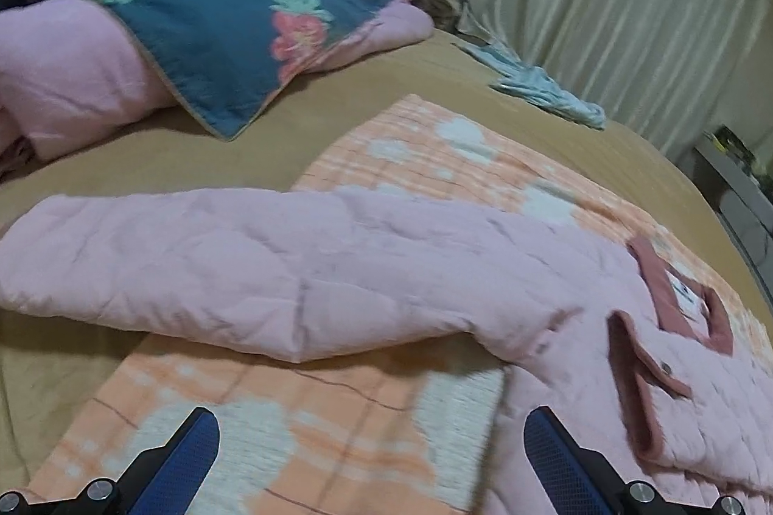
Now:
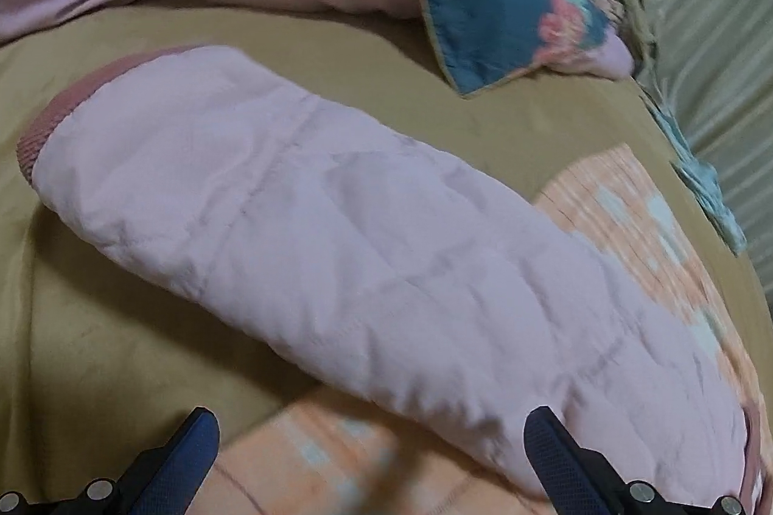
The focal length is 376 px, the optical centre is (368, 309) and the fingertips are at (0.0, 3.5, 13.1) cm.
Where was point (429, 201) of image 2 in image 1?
[165, 227]
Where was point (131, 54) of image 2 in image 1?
[8, 220]
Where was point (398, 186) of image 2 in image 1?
[145, 228]
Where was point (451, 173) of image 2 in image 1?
[195, 201]
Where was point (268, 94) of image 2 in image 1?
[78, 213]
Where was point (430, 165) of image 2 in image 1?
[178, 205]
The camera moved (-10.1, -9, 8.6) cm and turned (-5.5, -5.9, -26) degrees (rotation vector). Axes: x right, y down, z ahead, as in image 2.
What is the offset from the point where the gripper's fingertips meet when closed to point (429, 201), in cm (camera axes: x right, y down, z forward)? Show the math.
In image 1: (165, 227)
Lens distortion: too large to triangulate
Depth by eye ~ 15.7 cm
Right of the camera ~ 2.6 cm
Down from the camera ~ -4.7 cm
Offset = (right, down, depth) - fingertips = (2.6, -4.7, 15.7) - (0.0, 3.5, 13.1) = (2.6, -8.2, 2.6) cm
Would the fingertips close on that exact spot? no
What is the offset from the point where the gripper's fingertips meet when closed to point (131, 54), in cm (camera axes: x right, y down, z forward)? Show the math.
In image 1: (8, 220)
Lens distortion: too large to triangulate
Depth by eye ~ 16.4 cm
Right of the camera ~ -15.5 cm
Down from the camera ~ -16.6 cm
Offset = (right, down, depth) - fingertips = (-15.5, -16.6, 16.4) - (0.0, 3.5, 13.1) = (-15.5, -20.1, 3.3) cm
Would the fingertips close on that exact spot? no
